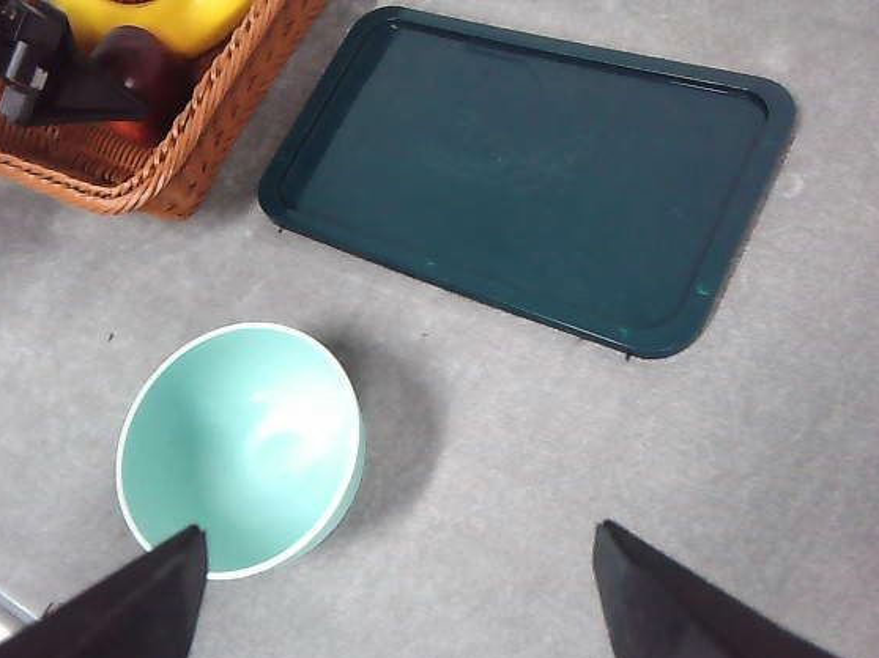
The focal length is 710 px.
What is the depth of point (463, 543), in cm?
33.4
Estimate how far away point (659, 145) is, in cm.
37.2
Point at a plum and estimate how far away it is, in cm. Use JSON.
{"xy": [144, 65], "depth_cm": 42.9}
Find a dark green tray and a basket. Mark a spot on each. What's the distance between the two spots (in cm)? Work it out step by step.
Dark green tray: pixel (530, 175), depth ≈ 38.8 cm
Basket: pixel (185, 150), depth ≈ 38.9 cm
Gap across the image ≈ 18.9 cm
Depth gap = 38.9 - 38.8 = 0.1 cm
Straight-line distance = sqrt(gap across the image^2 + depth gap^2) = sqrt(18.9^2 + 0.1^2) = 18.9 cm
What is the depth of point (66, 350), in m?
0.439
